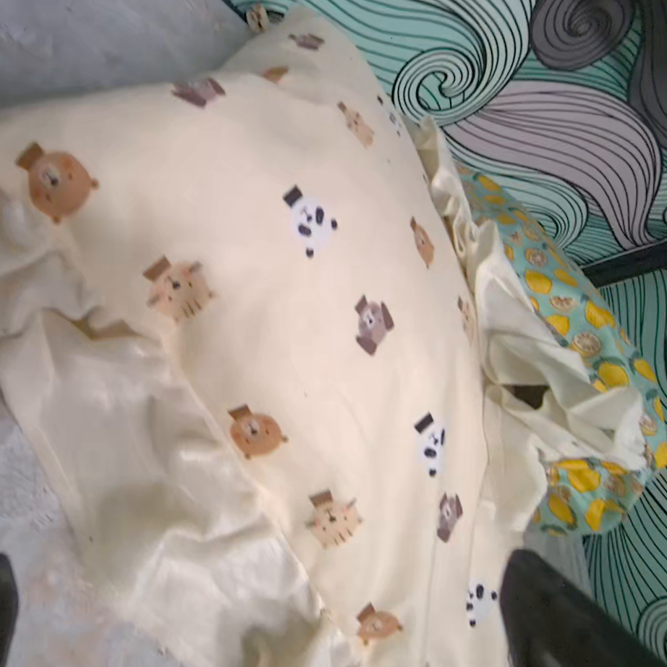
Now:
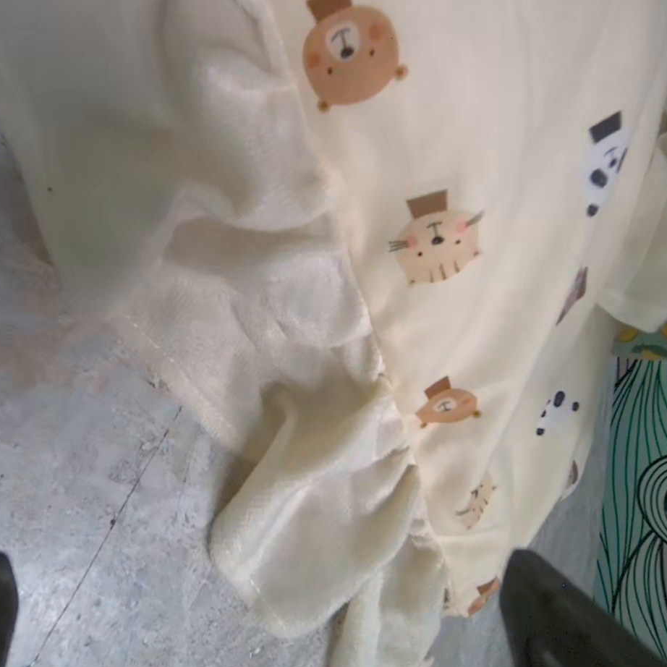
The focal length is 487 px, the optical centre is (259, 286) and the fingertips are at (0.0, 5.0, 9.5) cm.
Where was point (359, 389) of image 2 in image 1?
[309, 624]
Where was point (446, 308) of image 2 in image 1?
[352, 559]
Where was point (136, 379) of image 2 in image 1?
[149, 651]
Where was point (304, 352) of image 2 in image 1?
[267, 603]
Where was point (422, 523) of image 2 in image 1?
out of view
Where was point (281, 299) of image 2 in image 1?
[242, 572]
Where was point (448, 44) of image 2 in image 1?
[306, 425]
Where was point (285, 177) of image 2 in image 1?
[231, 499]
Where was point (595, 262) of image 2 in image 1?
[462, 489]
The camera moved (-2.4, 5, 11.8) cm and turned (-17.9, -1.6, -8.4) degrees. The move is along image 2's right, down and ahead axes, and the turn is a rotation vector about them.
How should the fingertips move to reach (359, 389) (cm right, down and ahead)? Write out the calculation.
Same point in image 1: (309, 624)
Lens distortion: small
With the camera's turn undone = (309, 624) rotated by (17.9, 1.6, 8.4) degrees = (282, 438)
Parallax in x = 282 - 359 = -77 px
Pixels from centre = 282 - 259 = 23 px
Depth = (focal length * move right - pixels from centre * move ahead) / parallax = (487 * (-2.4) - 23 * 11.8) / (-77) = (-1168.8 - 271.4) / (-77) = -1440.2 / (-77) = 18.7 cm
Right of the camera ~ 3.8 cm
Down from the camera ~ 3.7 cm
Offset = (right, down, depth) - fingertips = (3.8, 3.7, 18.7) - (0.0, 5.0, 9.5) = (3.8, -1.3, 9.2) cm
Would the fingertips close on that exact spot? no
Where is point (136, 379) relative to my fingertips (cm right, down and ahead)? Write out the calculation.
Same point in image 1: (149, 651)
Lens distortion: small, but non-square pixels can throw off triangulation
Estimated depth ~ 17.4 cm
Right of the camera ~ -4.4 cm
Down from the camera ~ 3.1 cm
Offset = (right, down, depth) - fingertips = (-4.4, 3.1, 17.4) - (0.0, 5.0, 9.5) = (-4.4, -1.9, 7.9) cm
Would the fingertips close on that exact spot? no
